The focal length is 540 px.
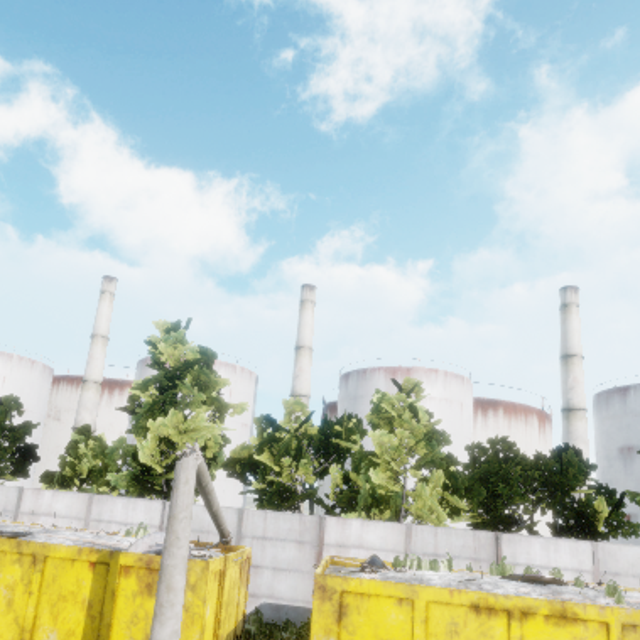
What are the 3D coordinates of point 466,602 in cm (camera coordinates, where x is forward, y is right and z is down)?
(1069, 295, 580)

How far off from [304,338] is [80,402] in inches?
904

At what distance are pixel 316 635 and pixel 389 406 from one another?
1177 centimetres

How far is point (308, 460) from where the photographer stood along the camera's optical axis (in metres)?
25.5

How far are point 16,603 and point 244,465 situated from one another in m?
11.6

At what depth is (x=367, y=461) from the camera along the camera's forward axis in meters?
21.0

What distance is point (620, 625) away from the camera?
10421 millimetres

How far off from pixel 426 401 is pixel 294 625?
34.6 meters

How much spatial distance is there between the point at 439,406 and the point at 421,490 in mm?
30399

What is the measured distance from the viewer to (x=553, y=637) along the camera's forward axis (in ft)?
34.3

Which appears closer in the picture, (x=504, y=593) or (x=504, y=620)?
(x=504, y=620)

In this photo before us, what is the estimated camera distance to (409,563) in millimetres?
14064

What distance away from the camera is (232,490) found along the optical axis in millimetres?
50640

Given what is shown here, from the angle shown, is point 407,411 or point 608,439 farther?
point 608,439

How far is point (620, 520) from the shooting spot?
20.9 meters

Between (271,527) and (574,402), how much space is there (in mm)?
37788

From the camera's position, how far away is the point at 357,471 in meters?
21.7

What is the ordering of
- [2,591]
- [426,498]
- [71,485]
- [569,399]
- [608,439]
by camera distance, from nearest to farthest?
1. [2,591]
2. [426,498]
3. [71,485]
4. [569,399]
5. [608,439]

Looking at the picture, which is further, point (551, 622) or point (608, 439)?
point (608, 439)

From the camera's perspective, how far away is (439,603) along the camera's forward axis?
10.7 metres

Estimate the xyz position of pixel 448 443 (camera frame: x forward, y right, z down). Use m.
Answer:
(21.43, 4.99, 5.06)

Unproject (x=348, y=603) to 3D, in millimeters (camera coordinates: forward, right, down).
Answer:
(10830, 588, 6018)

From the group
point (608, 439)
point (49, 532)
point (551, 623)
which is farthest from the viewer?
point (608, 439)
